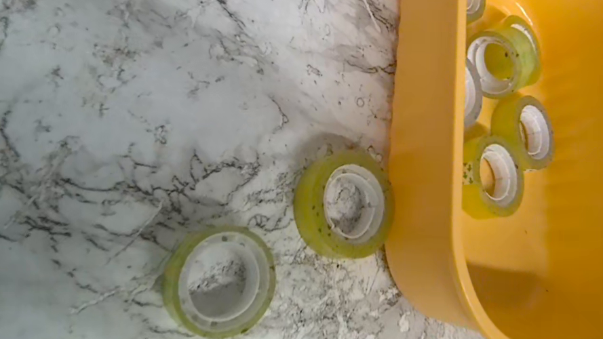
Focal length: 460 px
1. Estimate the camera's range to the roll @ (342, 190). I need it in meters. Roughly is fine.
0.22 meters
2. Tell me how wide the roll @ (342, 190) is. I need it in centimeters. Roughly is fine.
5 centimeters
